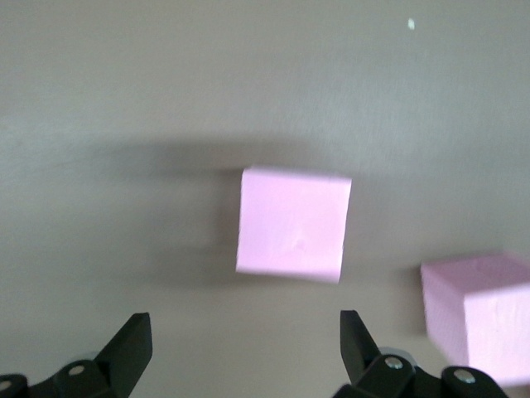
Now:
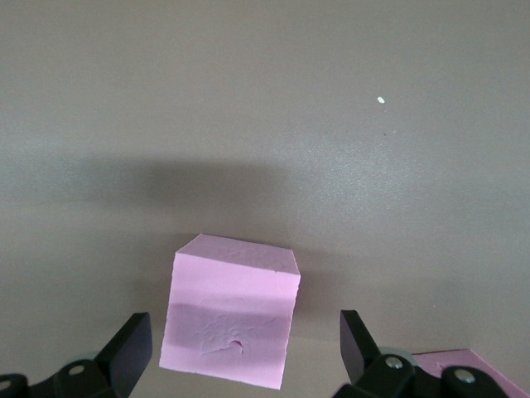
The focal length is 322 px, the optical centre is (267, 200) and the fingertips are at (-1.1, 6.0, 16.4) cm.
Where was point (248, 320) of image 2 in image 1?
[309, 222]
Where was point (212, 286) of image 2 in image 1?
[276, 197]
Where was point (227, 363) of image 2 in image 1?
[294, 258]
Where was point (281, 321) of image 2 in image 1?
[337, 221]
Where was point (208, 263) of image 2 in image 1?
[270, 179]
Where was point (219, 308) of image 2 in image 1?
[284, 213]
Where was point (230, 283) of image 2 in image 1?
[292, 193]
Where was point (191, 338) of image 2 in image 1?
[263, 240]
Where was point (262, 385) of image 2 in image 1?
[325, 274]
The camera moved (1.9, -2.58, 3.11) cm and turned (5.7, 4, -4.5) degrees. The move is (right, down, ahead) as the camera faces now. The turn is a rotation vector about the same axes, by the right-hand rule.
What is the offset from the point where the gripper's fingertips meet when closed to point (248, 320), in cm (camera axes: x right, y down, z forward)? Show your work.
In image 1: (309, 222)
Lens distortion: small
Without the rotation = (309, 222) rotated by (-5.7, -4, 4.5) degrees = (284, 257)
Shift in y = 257 − 320 = -63 px
Pixels from centre = 257 − 200 = 57 px
Depth = (focal length × move down − pixels from centre × move ahead) / shift = (322 × (-2.58) − 57 × 3.11) / (-63) = (-830.76 − 177.27) / (-63) = -1008.03 / (-63) = 16.0 cm
Right of the camera = (x − centre x) × depth / focal length = (248 − 267) × 16.0 / 322 = -0.9 cm
Down from the camera = (y − centre y) × depth / focal length = (320 − 200) × 16.0 / 322 = 6.0 cm
From the fingertips = (right, down, depth) − fingertips = (-0.9, 6.0, 16.0) − (-1.1, 6.0, 16.4) = (0.2, 0.0, -0.4) cm
Would the fingertips close on that exact spot? yes
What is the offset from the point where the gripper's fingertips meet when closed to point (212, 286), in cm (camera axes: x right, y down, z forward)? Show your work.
In image 1: (276, 197)
Lens distortion: small
Without the rotation = (276, 197) rotated by (-5.7, -4, 4.5) degrees = (252, 229)
Shift in y = 229 − 286 = -57 px
Pixels from centre = 229 − 200 = 29 px
Depth = (focal length × move down − pixels from centre × move ahead) / shift = (322 × (-2.58) − 29 × 3.11) / (-57) = (-830.76 − 90.19) / (-57) = -920.95 / (-57) = 16.2 cm
Right of the camera = (x − centre x) × depth / focal length = (212 − 267) × 16.2 / 322 = -2.8 cm
Down from the camera = (y − centre y) × depth / focal length = (286 − 200) × 16.2 / 322 = 4.3 cm
From the fingertips = (right, down, depth) − fingertips = (-2.8, 4.3, 16.2) − (-1.1, 6.0, 16.4) = (-1.7, -1.7, -0.2) cm
Would the fingertips close on that exact spot? maybe
